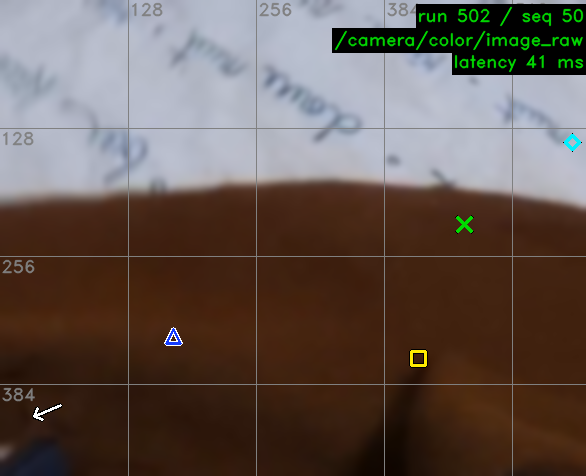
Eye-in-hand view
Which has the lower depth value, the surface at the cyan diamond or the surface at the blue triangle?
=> surface at the blue triangle
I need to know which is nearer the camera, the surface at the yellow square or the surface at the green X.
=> surface at the yellow square
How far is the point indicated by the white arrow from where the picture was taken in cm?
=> 17.9
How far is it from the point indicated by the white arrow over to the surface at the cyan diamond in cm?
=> 24.5
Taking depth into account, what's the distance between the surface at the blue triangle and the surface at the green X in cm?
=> 11.6
